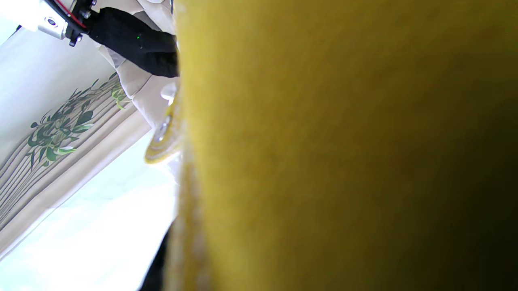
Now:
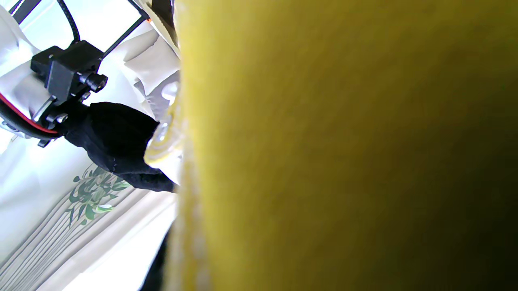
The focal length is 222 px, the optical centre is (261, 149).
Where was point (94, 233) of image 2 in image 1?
[58, 172]
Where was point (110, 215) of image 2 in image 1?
[74, 154]
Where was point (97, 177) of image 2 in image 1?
[56, 121]
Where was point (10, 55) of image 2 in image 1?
out of view
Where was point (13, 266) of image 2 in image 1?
out of view
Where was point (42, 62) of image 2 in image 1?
out of view
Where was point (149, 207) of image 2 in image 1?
[111, 146]
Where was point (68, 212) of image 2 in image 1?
[28, 156]
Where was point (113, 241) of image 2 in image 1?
[77, 178]
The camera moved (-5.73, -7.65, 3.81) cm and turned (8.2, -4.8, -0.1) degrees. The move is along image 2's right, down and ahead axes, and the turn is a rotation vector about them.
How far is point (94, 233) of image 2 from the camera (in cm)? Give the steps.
In image 1: (58, 172)
Lens distortion: small
Without the rotation = (58, 172) rotated by (-8.2, 4.8, 0.1) degrees = (85, 202)
Disparity in y = 202 - 233 = -31 px
Pixels from centre = 202 - 149 = 53 px
Depth = (focal length * move down - pixels from centre * move ahead) / disparity = (222 * (-7.65) - 53 * 3.81) / (-31) = (-1698.3 - 201.93) / (-31) = -1900.23 / (-31) = 61.3 cm
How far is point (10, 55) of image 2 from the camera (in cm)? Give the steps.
In image 1: out of view, so can't triangulate
Estimated depth ≈ 19.2 cm
